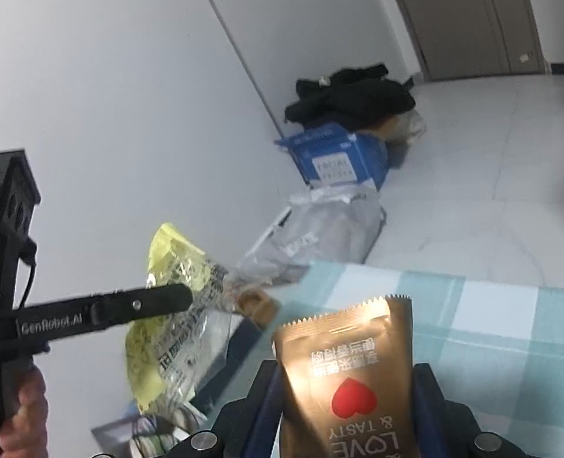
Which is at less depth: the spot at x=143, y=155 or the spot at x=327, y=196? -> the spot at x=143, y=155
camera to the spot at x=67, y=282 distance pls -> about 2.7 feet
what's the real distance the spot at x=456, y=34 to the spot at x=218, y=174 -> about 6.0 feet
